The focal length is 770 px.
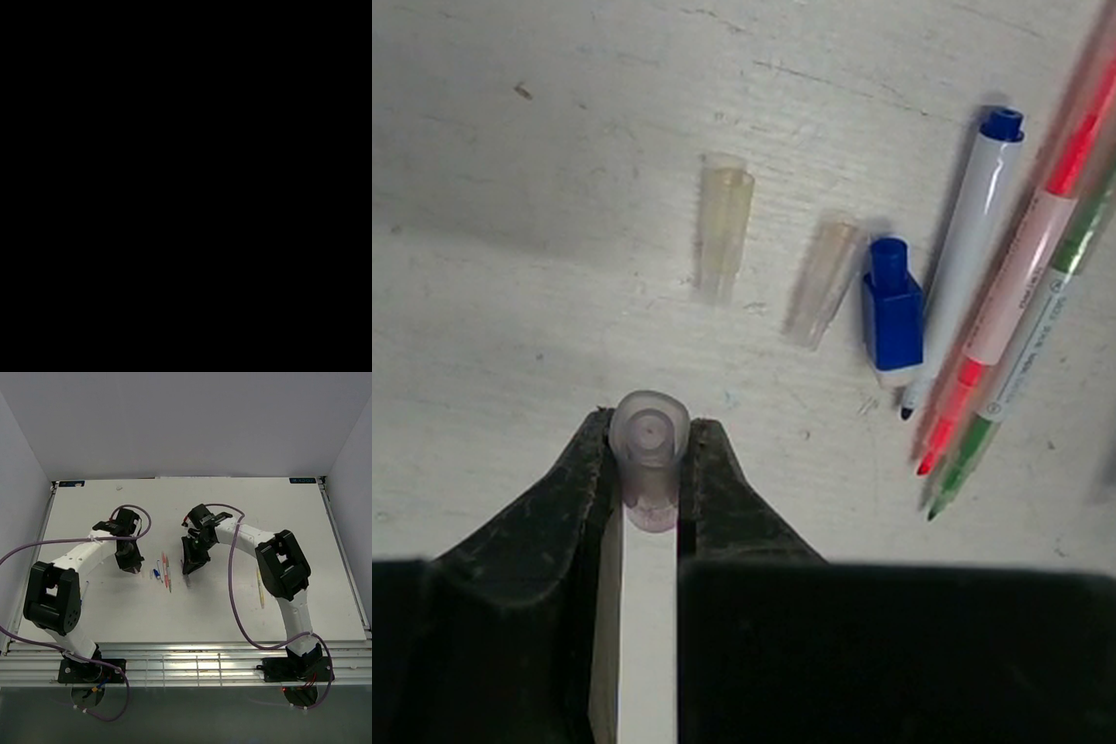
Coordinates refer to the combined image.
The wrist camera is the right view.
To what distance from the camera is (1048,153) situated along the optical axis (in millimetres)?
184

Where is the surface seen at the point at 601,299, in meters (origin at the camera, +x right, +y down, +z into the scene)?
(-0.035, -0.018, 0.186)

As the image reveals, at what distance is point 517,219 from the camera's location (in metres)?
0.170

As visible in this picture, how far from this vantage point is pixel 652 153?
0.166m

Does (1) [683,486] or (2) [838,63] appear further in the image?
(2) [838,63]

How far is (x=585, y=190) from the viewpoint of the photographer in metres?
0.169

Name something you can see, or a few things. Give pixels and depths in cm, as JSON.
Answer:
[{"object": "red pen", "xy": [1051, 215], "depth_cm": 18.5}, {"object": "green pen", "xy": [1066, 274], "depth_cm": 19.6}, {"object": "blue-white pen", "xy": [968, 255], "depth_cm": 18.8}, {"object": "desk", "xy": [374, 166], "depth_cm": 15.7}, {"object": "pale purple cap", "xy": [649, 436], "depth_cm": 12.8}, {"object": "blue cap", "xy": [894, 309], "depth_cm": 18.8}]

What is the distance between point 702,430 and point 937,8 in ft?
0.332

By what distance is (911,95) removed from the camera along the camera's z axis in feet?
0.556

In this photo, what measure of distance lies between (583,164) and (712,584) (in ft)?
0.463

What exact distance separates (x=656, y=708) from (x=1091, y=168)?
9.59 inches

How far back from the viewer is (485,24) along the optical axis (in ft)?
0.473

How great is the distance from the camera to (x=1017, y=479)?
0.833 feet

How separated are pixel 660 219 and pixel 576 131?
0.091 feet

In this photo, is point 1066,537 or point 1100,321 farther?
point 1066,537

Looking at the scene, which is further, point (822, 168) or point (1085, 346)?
point (1085, 346)

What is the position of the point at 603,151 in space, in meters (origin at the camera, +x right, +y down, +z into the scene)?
(-0.031, -0.048, 0.164)

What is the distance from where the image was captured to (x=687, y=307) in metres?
0.192
